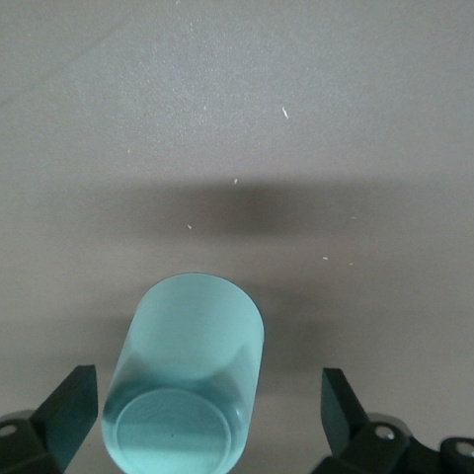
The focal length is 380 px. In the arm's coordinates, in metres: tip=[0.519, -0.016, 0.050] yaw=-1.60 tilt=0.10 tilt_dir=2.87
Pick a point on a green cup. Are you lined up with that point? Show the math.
Green cup: at (188, 380)
Going straight down, the gripper lands at: (213, 377)
Gap right in the image ≈ -0.006 m
Gap up in the image ≈ 0.015 m
Image right, in the arm's axes = (cos(yaw), sin(yaw)) = (cos(-1.60), sin(-1.60)) = (-0.029, -1.000)
Image up, in the arm's axes = (-sin(yaw), cos(yaw)) = (1.000, -0.029)
Move = gap right * image right + gap up * image up = -0.006 * (-0.029, -1.000) + 0.015 * (1.000, -0.029) = (0.015, 0.006) m
Target = tip + move = (0.519, -0.016) + (0.015, 0.006) = (0.534, -0.010) m
Length of the move = sqrt(0.015^2 + 0.006^2) = 0.016 m
Lined up (within 0.02 m)? 0.016 < 0.02, so yes
